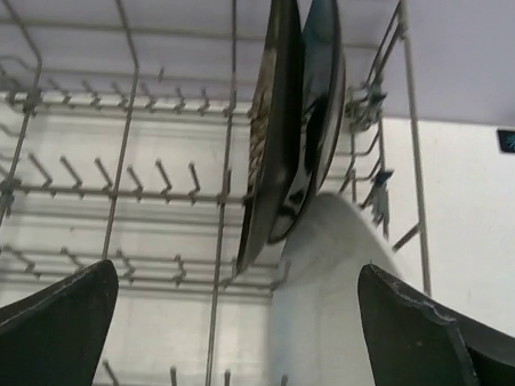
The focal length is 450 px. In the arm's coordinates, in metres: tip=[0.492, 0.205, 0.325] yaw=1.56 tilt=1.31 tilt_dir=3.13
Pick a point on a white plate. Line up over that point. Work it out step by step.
White plate: at (329, 343)
Where the gripper would land: (246, 370)
Error right in the image ~ 0.059 m
Error up in the image ~ 0.006 m
Image right, in the arm's axes = (cos(yaw), sin(yaw)) = (cos(1.56), sin(1.56)) = (0.011, 1.000)
Image up, in the arm's axes = (-sin(yaw), cos(yaw)) = (-1.000, 0.011)
Move = error right * image right + error up * image up = 0.059 * (0.011, 1.000) + 0.006 * (-1.000, 0.011) = (-0.005, 0.059) m
Goal = tip + move = (0.492, 0.205) + (-0.005, 0.059) = (0.487, 0.264) m
Distance to move = sqrt((-0.005)**2 + 0.059**2) = 0.059 m
Lined up before moving (within 0.02 m)? 0.059 >= 0.02, so no
